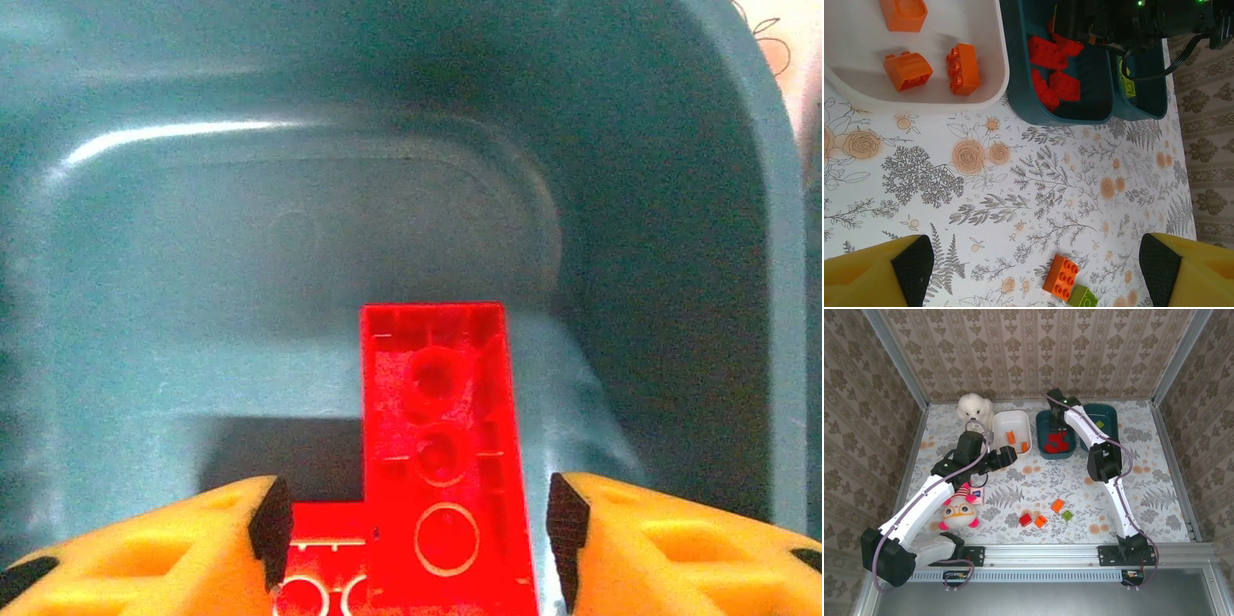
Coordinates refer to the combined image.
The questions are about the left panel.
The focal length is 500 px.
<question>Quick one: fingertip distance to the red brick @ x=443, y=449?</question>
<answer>~1.1 cm</answer>
